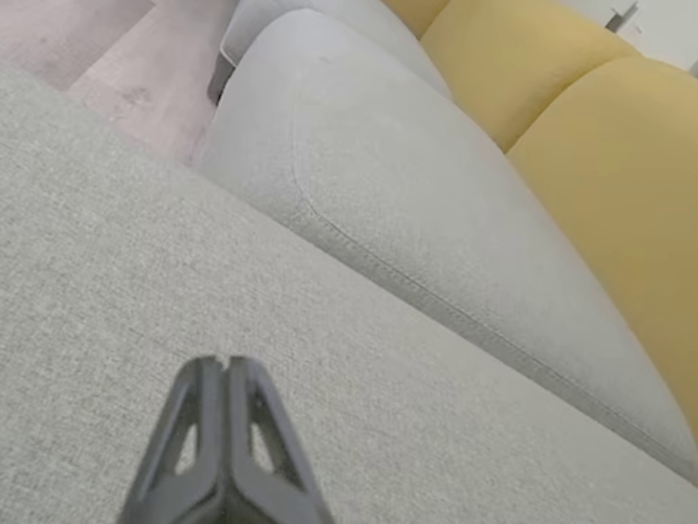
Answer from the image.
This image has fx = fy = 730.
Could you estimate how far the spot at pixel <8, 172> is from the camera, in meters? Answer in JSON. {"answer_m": 0.269}
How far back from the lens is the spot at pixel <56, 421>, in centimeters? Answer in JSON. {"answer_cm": 18.6}
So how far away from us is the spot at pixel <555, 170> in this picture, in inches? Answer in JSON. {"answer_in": 59.2}
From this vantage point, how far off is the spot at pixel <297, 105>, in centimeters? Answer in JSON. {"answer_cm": 85.3}
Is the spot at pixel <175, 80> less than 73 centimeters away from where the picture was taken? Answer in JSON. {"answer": false}
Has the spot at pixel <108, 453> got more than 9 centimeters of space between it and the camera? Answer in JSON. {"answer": true}
